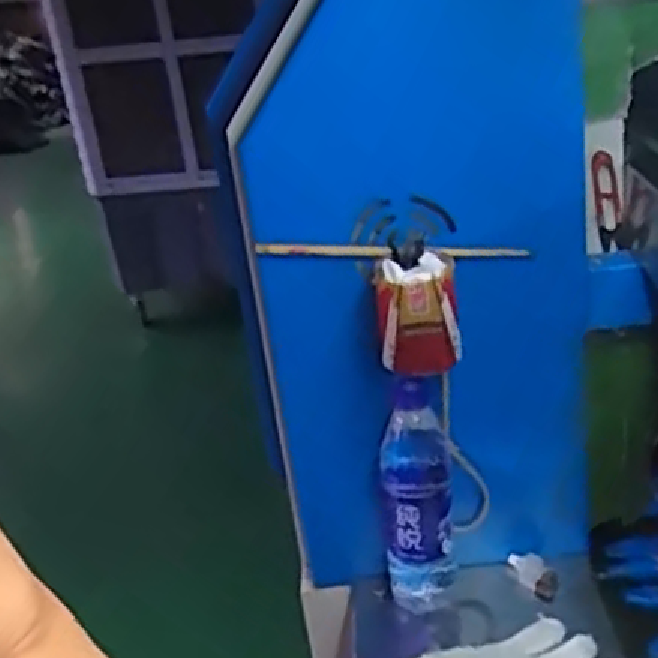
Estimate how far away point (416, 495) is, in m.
0.81
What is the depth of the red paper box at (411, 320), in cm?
75.7
